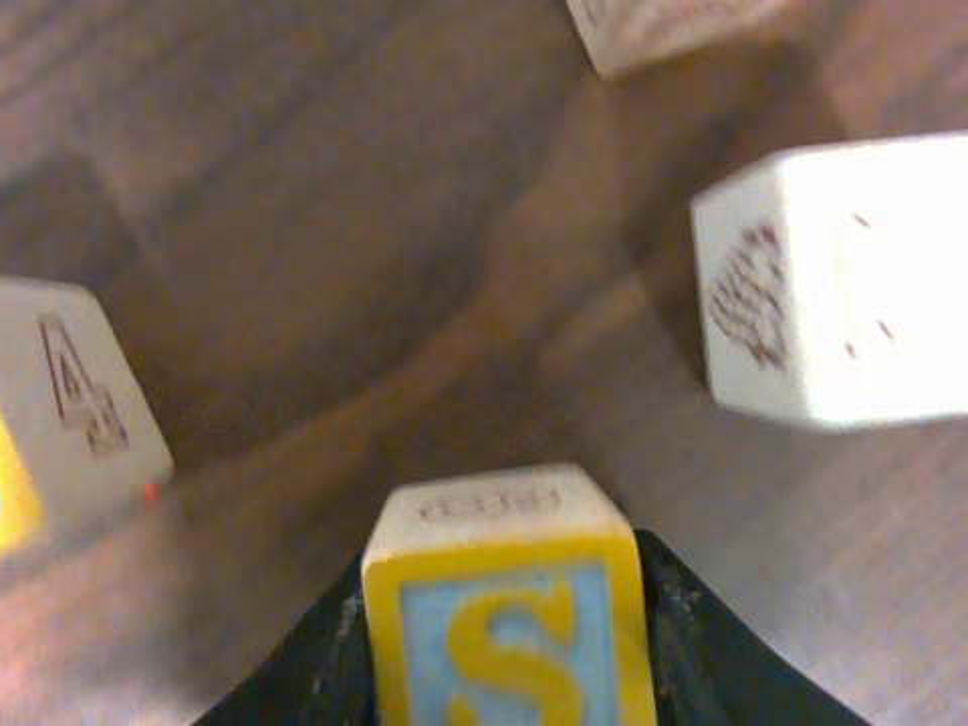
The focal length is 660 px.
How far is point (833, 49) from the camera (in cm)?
10.2
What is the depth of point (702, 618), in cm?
6.9
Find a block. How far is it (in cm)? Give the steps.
Position in the image: (503, 581)
Edge pixels: (368, 617), (641, 591)
Size in pixels = √((641 − 368)² + (617 − 591)²) = 274 px
Actual size ≈ 2.9 cm
Distance from the camera = focal length × actual size / size in pixels = 660 × 2.9 / 274 = 7.0 cm
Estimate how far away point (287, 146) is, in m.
0.098
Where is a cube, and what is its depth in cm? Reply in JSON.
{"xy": [9, 440], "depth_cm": 6.7}
